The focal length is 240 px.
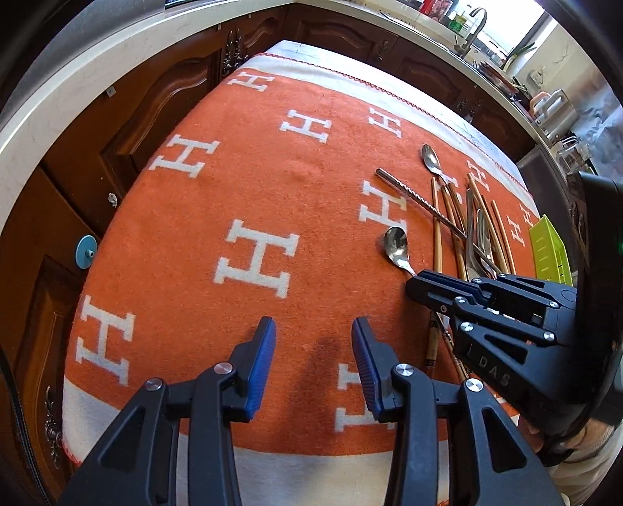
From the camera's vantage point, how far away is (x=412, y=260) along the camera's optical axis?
182 mm

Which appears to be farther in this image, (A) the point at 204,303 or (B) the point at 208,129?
(B) the point at 208,129

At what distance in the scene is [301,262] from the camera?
0.155 m

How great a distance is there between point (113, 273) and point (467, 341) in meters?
0.205

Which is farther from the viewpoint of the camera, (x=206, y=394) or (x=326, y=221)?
(x=326, y=221)

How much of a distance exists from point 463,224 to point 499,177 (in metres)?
0.255

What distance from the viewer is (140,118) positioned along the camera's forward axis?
19.0 centimetres

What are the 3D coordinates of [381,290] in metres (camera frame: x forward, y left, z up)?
(0.164, -0.051, -0.019)

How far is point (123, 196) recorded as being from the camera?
21.4cm

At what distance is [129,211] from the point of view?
0.132 m

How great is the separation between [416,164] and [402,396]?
0.806 feet

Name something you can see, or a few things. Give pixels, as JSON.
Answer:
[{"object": "green tray", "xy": [549, 249]}]

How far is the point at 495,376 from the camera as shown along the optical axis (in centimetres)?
7.1

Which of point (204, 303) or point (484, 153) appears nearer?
point (204, 303)

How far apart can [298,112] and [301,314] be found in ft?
0.662

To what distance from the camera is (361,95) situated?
268 millimetres

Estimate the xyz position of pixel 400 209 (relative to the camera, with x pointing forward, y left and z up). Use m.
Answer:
(0.198, -0.080, 0.049)

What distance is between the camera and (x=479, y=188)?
270mm
